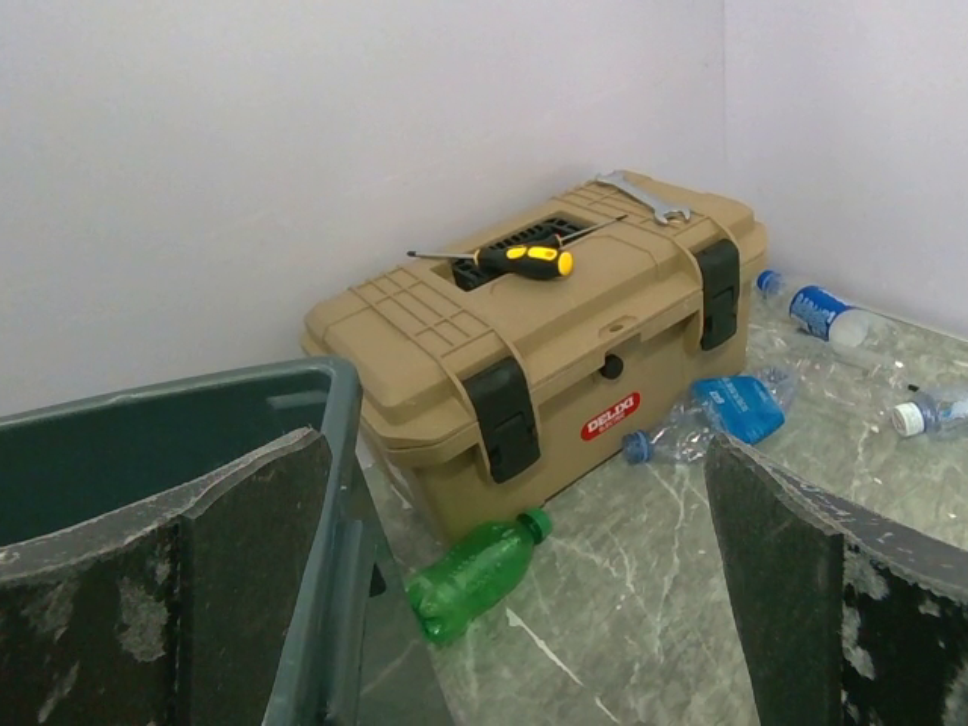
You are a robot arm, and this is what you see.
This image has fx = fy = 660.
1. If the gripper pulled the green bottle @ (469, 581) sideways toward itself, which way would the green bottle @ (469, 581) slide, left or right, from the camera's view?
right
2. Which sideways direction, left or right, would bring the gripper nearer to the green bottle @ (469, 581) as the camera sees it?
left
